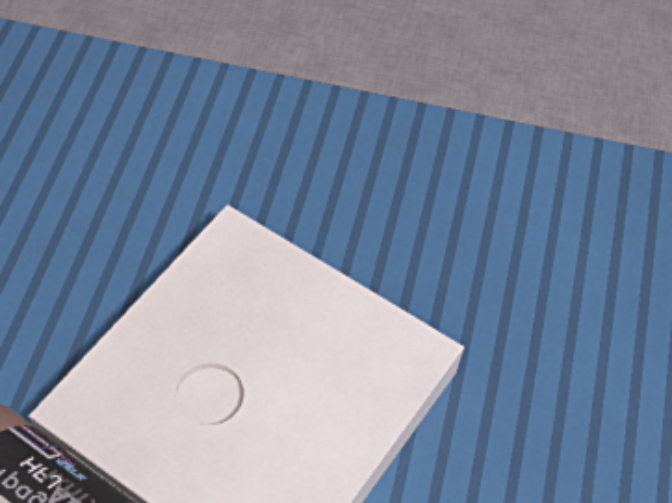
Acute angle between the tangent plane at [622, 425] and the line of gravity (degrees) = 90
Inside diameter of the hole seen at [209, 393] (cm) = 3
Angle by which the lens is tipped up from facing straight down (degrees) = 34
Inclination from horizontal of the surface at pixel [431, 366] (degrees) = 1
